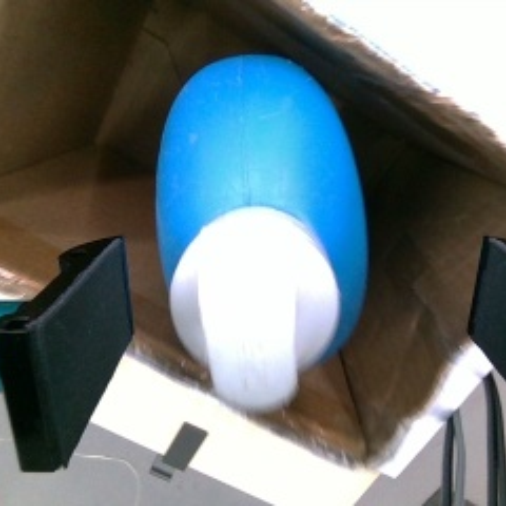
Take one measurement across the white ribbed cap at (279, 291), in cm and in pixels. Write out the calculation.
Real size ≈ 3.3 cm
Opposite edges: (191, 351), (328, 259)
Apparent size = √((328 - 191)² + (351 - 259)²) = 165 px
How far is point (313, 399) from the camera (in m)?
0.149
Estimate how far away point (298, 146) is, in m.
0.100
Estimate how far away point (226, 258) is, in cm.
7.6
